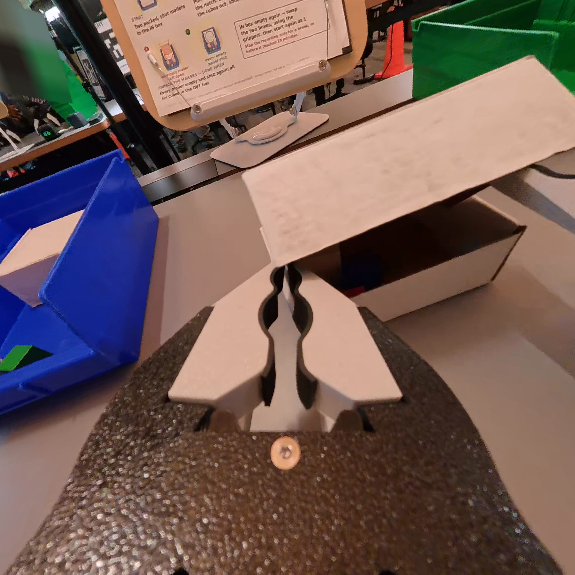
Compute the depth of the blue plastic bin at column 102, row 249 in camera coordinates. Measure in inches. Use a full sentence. The estimated depth of the blue plastic bin at column 102, row 249 from the camera is 8.8 inches.
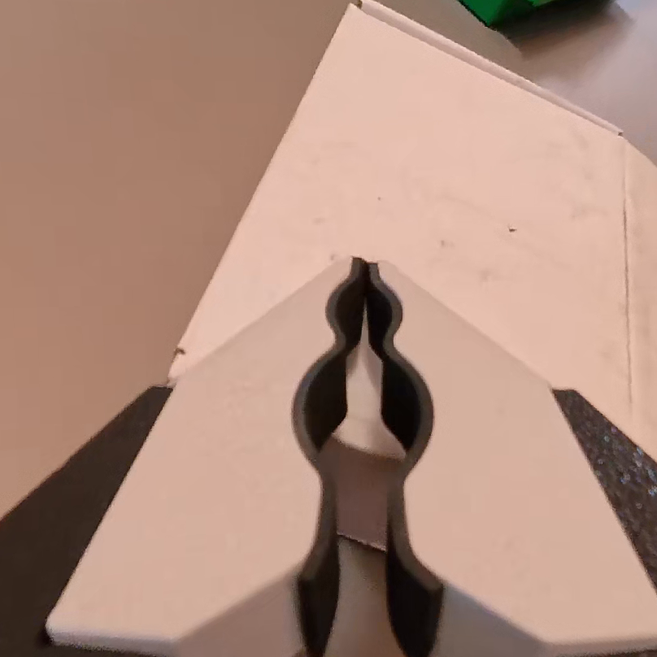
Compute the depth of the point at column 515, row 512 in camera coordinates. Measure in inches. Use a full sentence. The estimated depth of the point at column 515, row 512 from the camera is 3.0 inches.
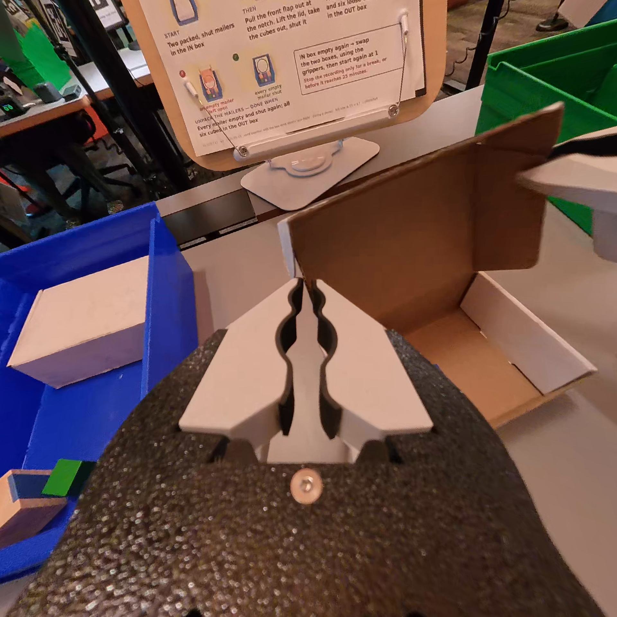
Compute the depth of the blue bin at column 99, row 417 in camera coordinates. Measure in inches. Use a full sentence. The estimated depth of the blue bin at column 99, row 417 from the camera is 10.6 inches.
